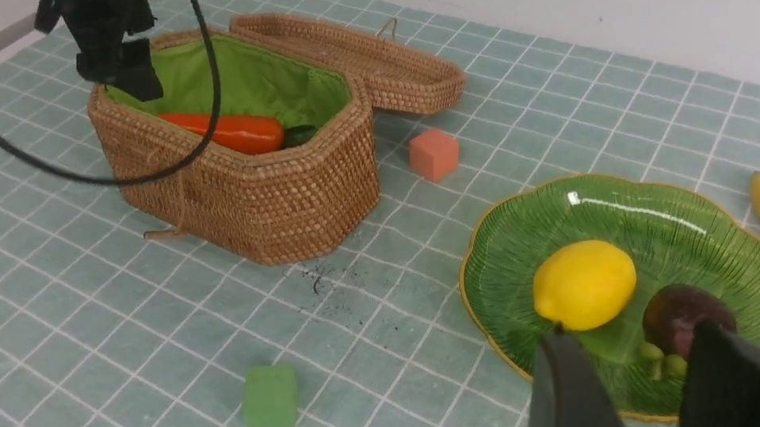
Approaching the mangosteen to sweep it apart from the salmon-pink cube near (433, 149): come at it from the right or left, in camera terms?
left
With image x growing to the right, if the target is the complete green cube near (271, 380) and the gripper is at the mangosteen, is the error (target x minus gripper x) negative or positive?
negative
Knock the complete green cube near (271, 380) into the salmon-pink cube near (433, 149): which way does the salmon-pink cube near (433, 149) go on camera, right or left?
right
